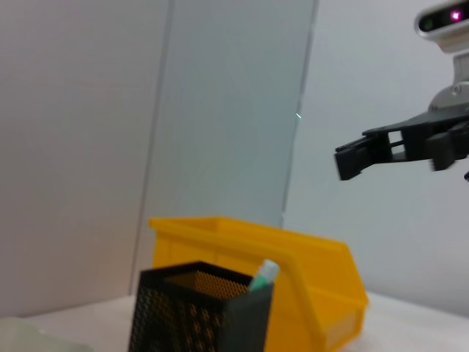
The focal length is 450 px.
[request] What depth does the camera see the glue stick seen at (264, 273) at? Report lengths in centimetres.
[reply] Around 32 centimetres
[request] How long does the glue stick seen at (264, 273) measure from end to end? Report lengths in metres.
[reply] Around 0.02 metres
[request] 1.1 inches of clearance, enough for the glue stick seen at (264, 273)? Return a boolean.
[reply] True
